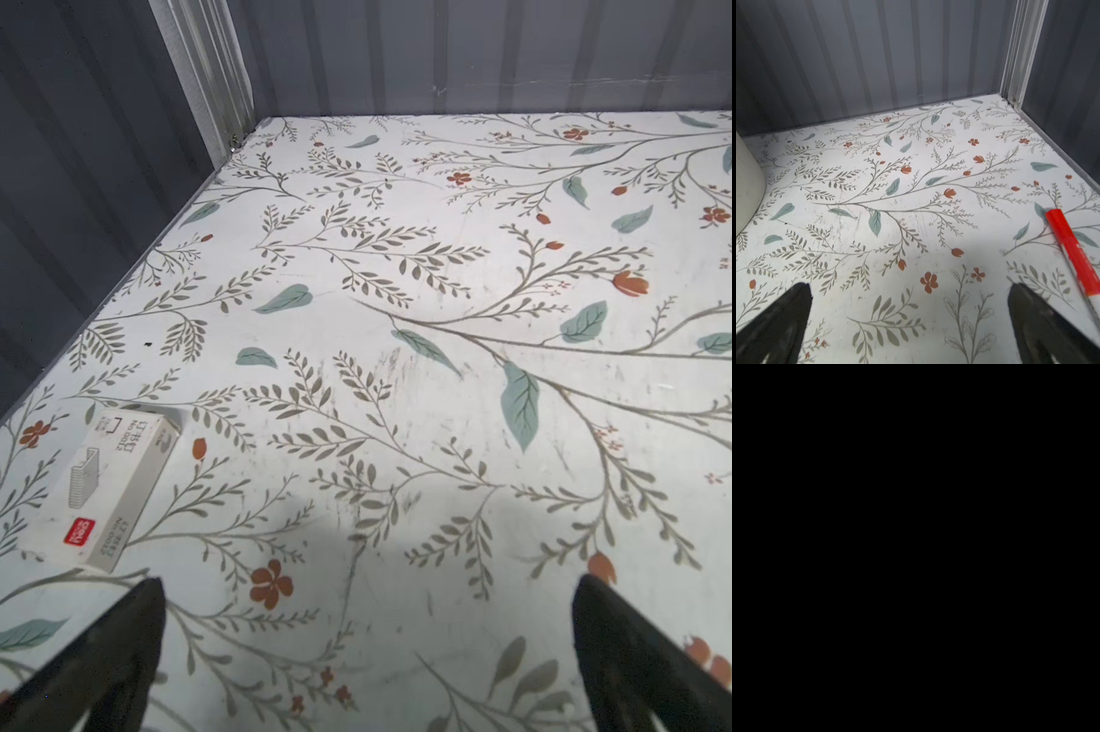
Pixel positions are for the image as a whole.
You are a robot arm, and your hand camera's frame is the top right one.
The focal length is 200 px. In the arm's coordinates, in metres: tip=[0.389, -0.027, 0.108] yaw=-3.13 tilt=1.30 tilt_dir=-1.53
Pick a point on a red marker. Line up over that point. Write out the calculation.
Red marker: pixel (1077, 258)
Going straight down, the gripper lands at: (920, 345)
Offset right in the image ≈ 0.140 m
Offset up in the image ≈ 0.050 m
Image right, in the arm's axes = (cos(yaw), sin(yaw)) = (cos(-3.13), sin(-3.13)) = (-1.000, -0.012)
Image up, in the arm's axes = (-sin(yaw), cos(yaw)) = (0.012, -1.000)
Move = offset right × image right + offset up × image up = 0.140 × (-1.000, -0.012) + 0.050 × (0.012, -1.000) = (-0.139, -0.052) m
New position = tip + move = (0.389, -0.027) + (-0.139, -0.052) = (0.250, -0.079) m
Length of the move = √((-0.139)² + (-0.052)²) = 0.148 m
Already lined up (within 0.02 m)? 0.148 ≥ 0.02, so no
